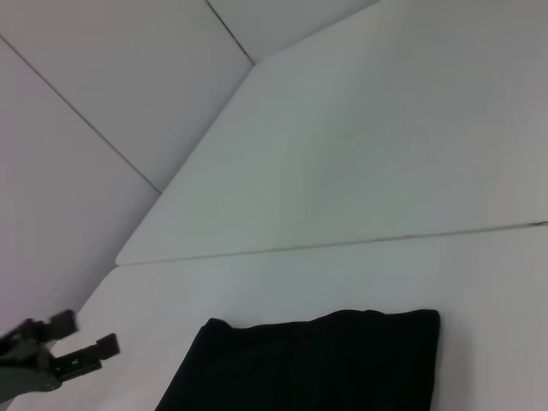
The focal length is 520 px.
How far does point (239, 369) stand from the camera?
49.1 centimetres

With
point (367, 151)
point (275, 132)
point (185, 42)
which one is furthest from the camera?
point (185, 42)

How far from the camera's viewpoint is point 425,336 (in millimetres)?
387

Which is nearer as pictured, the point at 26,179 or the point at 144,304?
the point at 144,304

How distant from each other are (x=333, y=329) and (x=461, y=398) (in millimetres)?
131

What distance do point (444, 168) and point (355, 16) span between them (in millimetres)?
596

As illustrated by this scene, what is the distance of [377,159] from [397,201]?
94 mm

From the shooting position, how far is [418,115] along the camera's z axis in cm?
61.9

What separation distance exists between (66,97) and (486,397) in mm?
849

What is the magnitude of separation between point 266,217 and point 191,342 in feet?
0.607

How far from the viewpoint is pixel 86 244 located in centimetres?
93.9

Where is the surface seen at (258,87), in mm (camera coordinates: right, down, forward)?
(-44, -253, 1098)

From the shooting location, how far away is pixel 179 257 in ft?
2.481

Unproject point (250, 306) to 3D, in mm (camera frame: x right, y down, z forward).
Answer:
(-31, 108, 559)

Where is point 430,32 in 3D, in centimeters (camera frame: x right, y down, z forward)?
(22.0, -25.6, 76.2)

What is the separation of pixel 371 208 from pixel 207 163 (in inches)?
18.89

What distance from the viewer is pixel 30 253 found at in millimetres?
874

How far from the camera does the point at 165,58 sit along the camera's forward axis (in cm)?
107.6

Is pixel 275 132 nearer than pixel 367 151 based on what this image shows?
No

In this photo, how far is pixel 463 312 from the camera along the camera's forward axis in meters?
0.386

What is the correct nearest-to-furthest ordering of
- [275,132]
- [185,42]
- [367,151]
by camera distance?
[367,151], [275,132], [185,42]

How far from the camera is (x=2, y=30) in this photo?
0.861m
